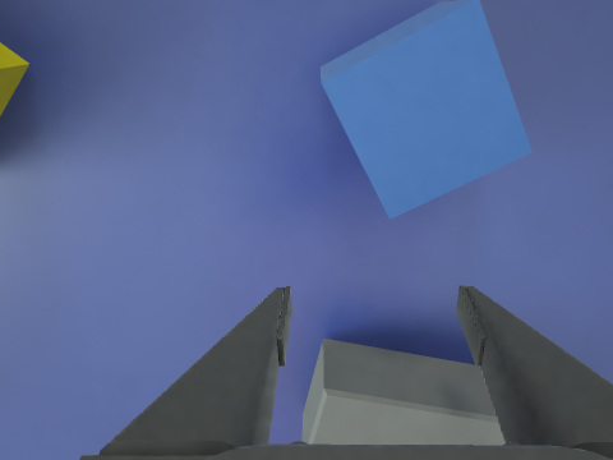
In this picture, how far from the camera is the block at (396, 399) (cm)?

Roughly 17.6 cm

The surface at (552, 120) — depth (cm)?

Roughly 16.4 cm

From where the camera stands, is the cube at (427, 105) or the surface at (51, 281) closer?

The cube at (427, 105)

